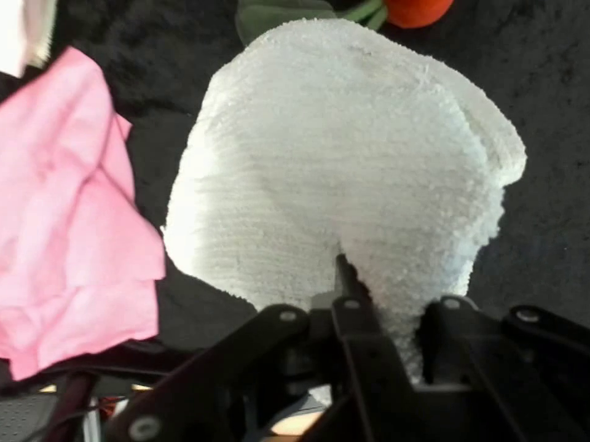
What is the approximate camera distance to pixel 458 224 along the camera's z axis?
13.6 centimetres

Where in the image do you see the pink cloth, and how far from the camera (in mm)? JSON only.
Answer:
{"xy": [40, 228], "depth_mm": 353}

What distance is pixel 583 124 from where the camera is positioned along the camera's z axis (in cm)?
47.4

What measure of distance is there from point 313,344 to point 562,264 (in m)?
0.514

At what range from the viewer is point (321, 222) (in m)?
0.152

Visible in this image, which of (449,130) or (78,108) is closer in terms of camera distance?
(449,130)

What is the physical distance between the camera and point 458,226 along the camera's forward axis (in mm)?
136

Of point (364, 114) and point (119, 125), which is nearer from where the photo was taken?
point (364, 114)

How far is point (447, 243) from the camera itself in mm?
135

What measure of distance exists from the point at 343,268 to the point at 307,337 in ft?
0.132

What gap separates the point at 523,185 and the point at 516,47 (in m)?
0.142

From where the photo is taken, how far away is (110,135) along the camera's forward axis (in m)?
0.377

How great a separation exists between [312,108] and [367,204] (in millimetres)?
38

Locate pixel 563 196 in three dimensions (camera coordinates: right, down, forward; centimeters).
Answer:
(29.7, -2.7, 49.9)

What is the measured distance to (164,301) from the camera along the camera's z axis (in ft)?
1.516

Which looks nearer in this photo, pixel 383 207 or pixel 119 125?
pixel 383 207

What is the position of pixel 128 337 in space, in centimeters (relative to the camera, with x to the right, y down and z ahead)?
(-16.7, 11.8, 45.2)

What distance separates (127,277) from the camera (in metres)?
0.429
